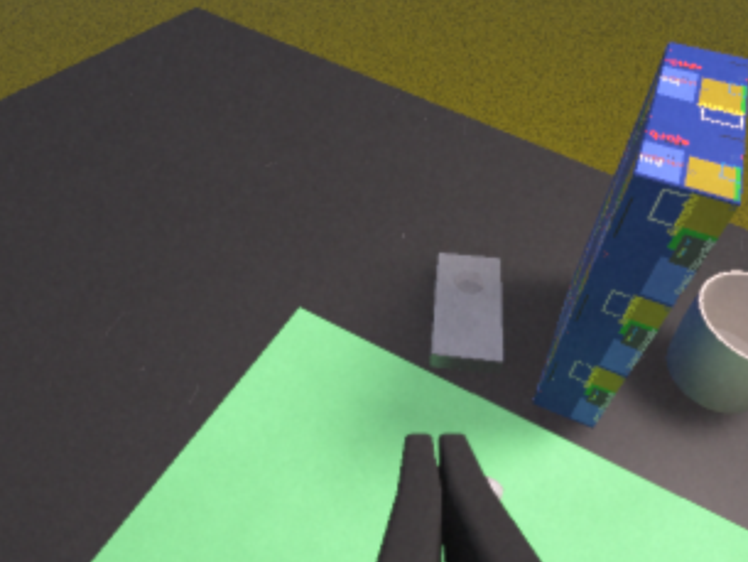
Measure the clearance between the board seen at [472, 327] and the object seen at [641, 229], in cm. around 2.4 cm
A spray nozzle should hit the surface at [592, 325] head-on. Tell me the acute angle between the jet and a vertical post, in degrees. around 90 degrees
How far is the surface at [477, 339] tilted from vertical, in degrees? around 90 degrees
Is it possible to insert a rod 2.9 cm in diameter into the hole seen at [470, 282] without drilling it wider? nope
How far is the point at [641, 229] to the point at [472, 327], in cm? around 16.0 cm
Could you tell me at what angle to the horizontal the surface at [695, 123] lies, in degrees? around 0 degrees
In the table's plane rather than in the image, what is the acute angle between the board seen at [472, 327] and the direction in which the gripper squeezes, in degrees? around 83 degrees
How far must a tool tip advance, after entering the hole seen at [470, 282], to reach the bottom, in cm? around 1.1 cm
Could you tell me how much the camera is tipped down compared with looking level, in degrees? around 52 degrees
